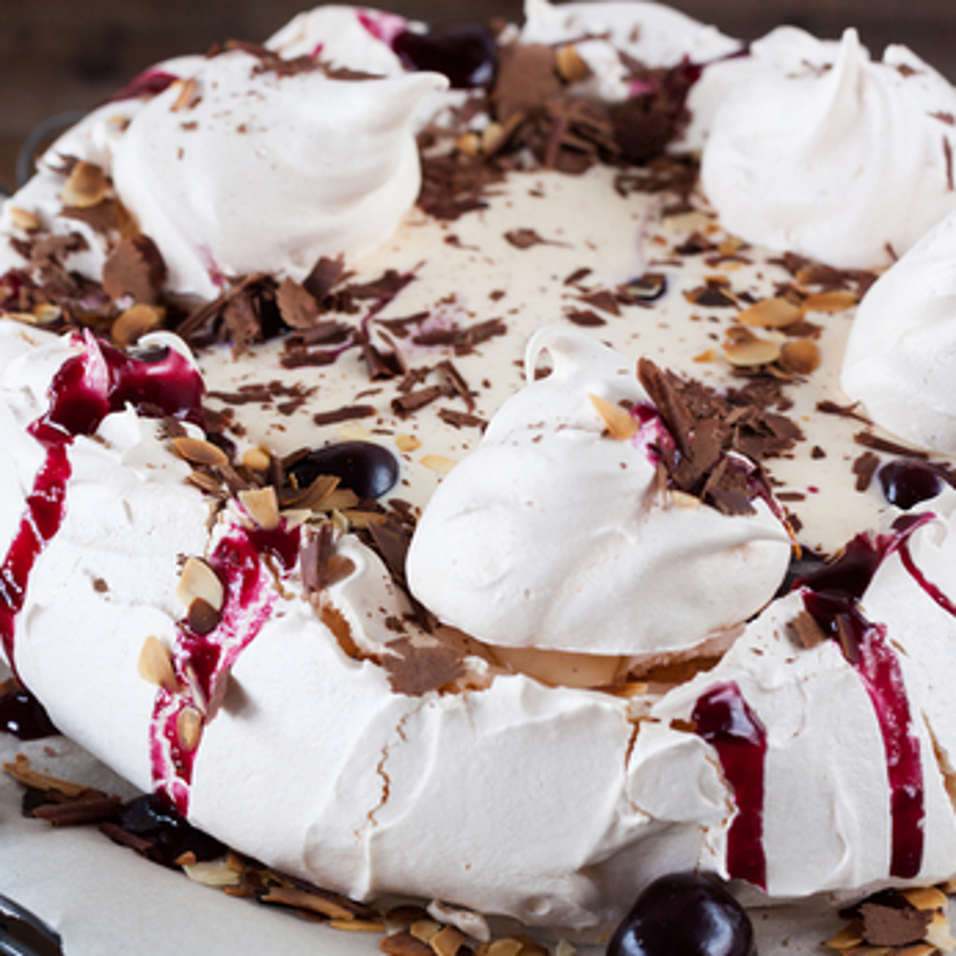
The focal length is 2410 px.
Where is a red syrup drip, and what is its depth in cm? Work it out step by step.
Position in the image: (877, 679)
Edges: (849, 541), (916, 874)
Size in pixels = sqrt((916 - 849)^2 + (874 - 541)^2) = 340 px
Real size: about 5.4 cm
Distance from the camera = focal length * real size / size in pixels = 2410 * 5.4 / 340 = 38.3 cm
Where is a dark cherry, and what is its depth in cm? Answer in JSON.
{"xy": [681, 949], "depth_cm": 37.1}
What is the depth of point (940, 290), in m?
0.422
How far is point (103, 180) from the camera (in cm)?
48.6
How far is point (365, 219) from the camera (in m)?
0.470
